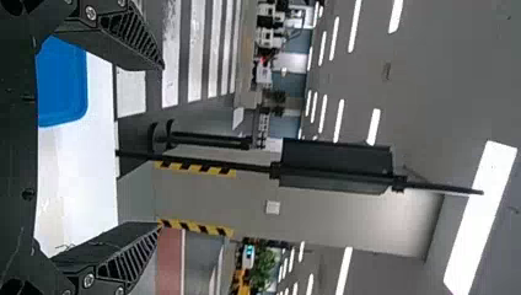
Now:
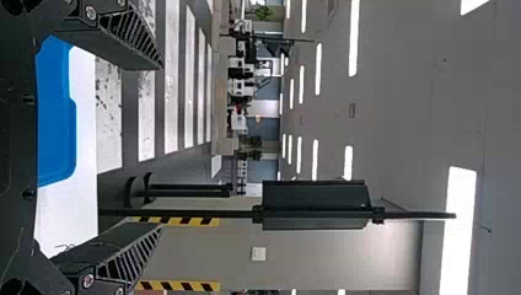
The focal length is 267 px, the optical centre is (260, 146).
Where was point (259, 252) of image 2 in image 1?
[274, 206]
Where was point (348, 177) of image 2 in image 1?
[372, 141]
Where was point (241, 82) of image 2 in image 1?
[270, 33]
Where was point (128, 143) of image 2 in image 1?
[151, 88]
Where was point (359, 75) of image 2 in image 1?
[399, 32]
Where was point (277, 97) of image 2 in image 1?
[306, 51]
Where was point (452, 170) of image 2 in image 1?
[489, 145]
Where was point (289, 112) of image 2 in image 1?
[317, 68]
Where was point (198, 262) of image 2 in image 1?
[214, 208]
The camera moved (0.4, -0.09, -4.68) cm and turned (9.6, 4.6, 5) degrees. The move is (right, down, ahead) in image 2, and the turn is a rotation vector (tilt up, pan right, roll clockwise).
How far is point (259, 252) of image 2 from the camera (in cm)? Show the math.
In image 1: (274, 206)
Lens distortion: small
Corrected for the turn = (274, 206) rotated by (-9.6, -4.6, -5) degrees = (260, 255)
Shift in y = 255 − 252 = 3 px, too small to triangulate
Depth ≈ 246.9 cm
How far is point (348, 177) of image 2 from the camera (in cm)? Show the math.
In image 1: (372, 141)
Lens distortion: small
Corrected for the turn = (372, 141) rotated by (-9.6, -4.6, -5) degrees = (349, 177)
Shift in x = 349 − 348 = 1 px, too small to triangulate
Depth ≈ 448.6 cm
